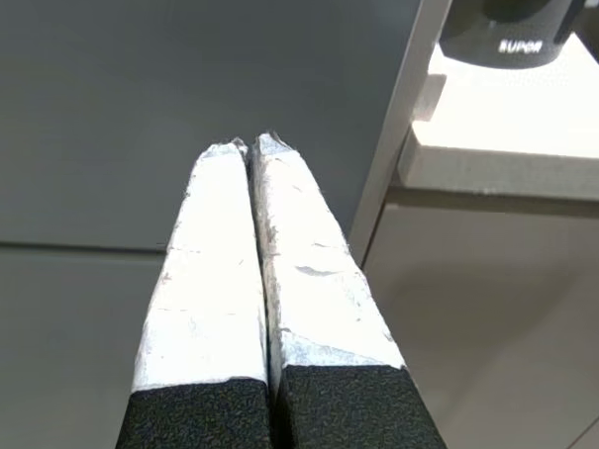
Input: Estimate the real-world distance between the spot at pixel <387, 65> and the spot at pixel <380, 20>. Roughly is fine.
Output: About 31mm.
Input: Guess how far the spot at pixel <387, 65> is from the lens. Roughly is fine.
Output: About 396mm.
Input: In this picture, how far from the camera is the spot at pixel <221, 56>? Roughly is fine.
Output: About 376mm.
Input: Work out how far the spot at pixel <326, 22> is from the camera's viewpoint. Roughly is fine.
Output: About 370mm.
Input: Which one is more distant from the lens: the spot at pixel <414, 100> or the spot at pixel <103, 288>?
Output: The spot at pixel <103, 288>.
